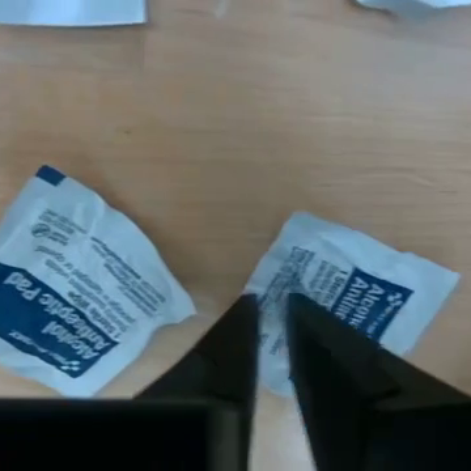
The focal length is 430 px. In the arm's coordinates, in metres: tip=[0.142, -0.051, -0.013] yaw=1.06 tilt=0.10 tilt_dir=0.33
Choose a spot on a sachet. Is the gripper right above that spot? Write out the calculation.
Sachet: at (291, 267)
Going straight down, the gripper lands at: (269, 306)
Error right in the picture ≈ 0.005 m
Error up in the picture ≈ 0.011 m
Picture right, in the arm's axes = (cos(yaw), sin(yaw)) = (cos(1.06), sin(1.06)) = (0.489, 0.872)
Picture up, in the arm's axes = (-sin(yaw), cos(yaw)) = (-0.872, 0.489)
Move = error right · picture right + error up · picture up = 0.005 · (0.489, 0.872) + 0.011 · (-0.872, 0.489) = (-0.007, 0.010) m
Target = tip + move = (0.142, -0.051) + (-0.007, 0.010) = (0.135, -0.041) m
Length of the move = √((-0.007)² + 0.010²) = 0.012 m
Lined up (within 0.02 m)? 0.012 < 0.02, so yes
